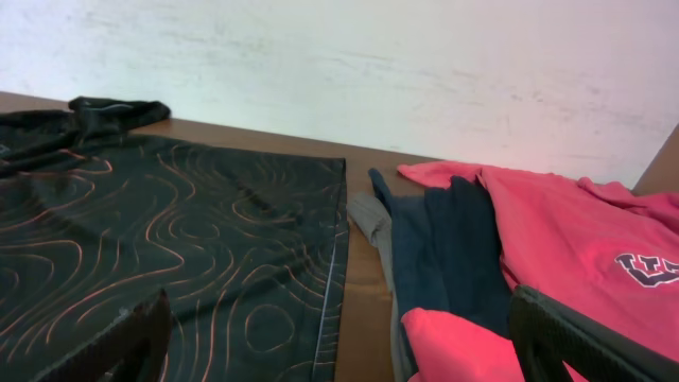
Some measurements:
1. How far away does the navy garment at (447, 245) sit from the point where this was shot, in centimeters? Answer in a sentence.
The distance from the camera to the navy garment at (447, 245) is 37.1 cm.
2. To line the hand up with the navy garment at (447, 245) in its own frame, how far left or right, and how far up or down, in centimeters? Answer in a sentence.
It's 11.8 cm right and 13.8 cm down in the gripper's frame.
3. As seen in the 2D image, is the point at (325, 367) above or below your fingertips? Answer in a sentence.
In the 2D image, the point at (325, 367) is below the fingertips.
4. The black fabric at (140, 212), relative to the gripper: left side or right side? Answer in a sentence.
Compared with the jaws, the black fabric at (140, 212) is off to the left.
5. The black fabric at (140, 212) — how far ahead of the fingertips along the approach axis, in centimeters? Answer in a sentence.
The forward distance from the fingertips along the tool axis to the black fabric at (140, 212) is 25.5 cm.
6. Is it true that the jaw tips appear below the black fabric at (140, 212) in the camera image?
Yes.
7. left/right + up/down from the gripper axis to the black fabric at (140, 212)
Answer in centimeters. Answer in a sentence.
It's 21.5 cm left and 10.6 cm down in the gripper's frame.
